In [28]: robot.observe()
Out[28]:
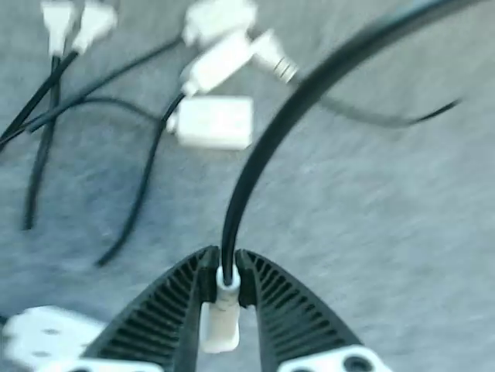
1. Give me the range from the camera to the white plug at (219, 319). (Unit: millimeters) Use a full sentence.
From where the picture was taken, the white plug at (219, 319) is about 128 mm away.
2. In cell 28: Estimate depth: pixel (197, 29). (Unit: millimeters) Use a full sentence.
The depth of pixel (197, 29) is 251 mm.
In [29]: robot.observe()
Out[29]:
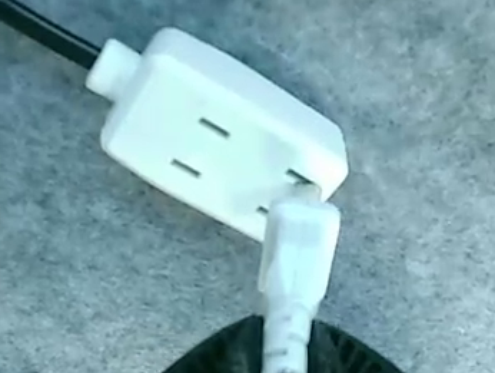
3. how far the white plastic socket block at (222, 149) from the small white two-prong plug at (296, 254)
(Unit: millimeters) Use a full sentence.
distance from the white plastic socket block at (222, 149) to the small white two-prong plug at (296, 254) is roughly 34 mm
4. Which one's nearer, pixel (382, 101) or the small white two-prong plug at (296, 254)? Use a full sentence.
In the comparison between pixel (382, 101) and the small white two-prong plug at (296, 254), the closer to the camera is the small white two-prong plug at (296, 254).
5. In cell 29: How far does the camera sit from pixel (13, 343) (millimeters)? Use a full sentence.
The photo places pixel (13, 343) at a depth of 215 mm.
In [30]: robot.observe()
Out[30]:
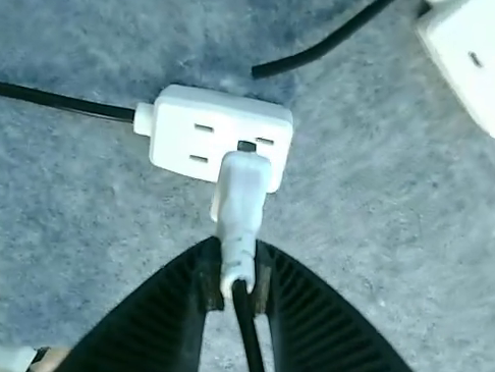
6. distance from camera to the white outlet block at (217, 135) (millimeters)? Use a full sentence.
The z-distance from the camera to the white outlet block at (217, 135) is 174 mm.
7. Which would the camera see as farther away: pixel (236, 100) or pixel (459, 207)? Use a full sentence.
Of the pair pixel (236, 100) and pixel (459, 207), the one farther out is pixel (459, 207).
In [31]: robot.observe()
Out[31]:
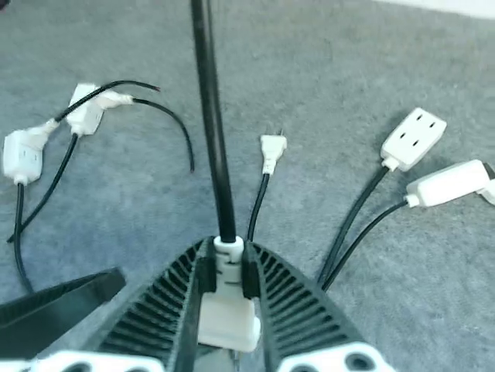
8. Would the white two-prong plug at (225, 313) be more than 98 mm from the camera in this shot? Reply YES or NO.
YES.
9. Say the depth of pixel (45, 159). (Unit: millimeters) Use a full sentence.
Pixel (45, 159) has a depth from the camera of 422 mm.
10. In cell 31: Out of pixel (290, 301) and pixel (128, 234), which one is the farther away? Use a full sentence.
For pixel (290, 301) versus pixel (128, 234), the deeper object is pixel (128, 234).
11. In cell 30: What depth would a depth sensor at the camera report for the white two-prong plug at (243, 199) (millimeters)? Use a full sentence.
The white two-prong plug at (243, 199) has a depth from the camera of 130 mm.
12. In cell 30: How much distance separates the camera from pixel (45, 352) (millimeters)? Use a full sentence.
The range from the camera to pixel (45, 352) is 245 mm.
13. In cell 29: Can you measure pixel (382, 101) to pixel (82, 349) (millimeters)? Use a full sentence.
Measured in 3D, the distance from pixel (382, 101) to pixel (82, 349) is 125 mm.
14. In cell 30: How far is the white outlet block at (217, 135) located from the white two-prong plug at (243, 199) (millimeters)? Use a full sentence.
The distance separating the white outlet block at (217, 135) and the white two-prong plug at (243, 199) is roughly 50 mm.
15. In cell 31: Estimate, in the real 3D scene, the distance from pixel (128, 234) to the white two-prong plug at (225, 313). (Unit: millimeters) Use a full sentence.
As the crow flies, pixel (128, 234) to the white two-prong plug at (225, 313) is 239 mm.
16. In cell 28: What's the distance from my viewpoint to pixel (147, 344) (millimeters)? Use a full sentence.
The distance between the lens and pixel (147, 344) is 82 mm.
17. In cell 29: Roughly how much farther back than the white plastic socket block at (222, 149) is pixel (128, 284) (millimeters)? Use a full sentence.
The range offset of pixel (128, 284) beyond the white plastic socket block at (222, 149) is 49 mm.
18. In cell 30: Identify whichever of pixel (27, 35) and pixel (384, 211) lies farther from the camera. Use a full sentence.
For pixel (27, 35) versus pixel (384, 211), the deeper object is pixel (384, 211).
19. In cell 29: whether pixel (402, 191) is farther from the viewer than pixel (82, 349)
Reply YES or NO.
NO.
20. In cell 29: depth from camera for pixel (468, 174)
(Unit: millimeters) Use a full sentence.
Pixel (468, 174) lies at roughly 168 mm from the camera.
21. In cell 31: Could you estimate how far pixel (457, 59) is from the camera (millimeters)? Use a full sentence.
The depth of pixel (457, 59) is 351 mm.
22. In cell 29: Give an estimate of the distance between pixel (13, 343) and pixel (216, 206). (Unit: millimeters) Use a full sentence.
Taking depth into account, pixel (13, 343) and pixel (216, 206) are 99 mm apart.
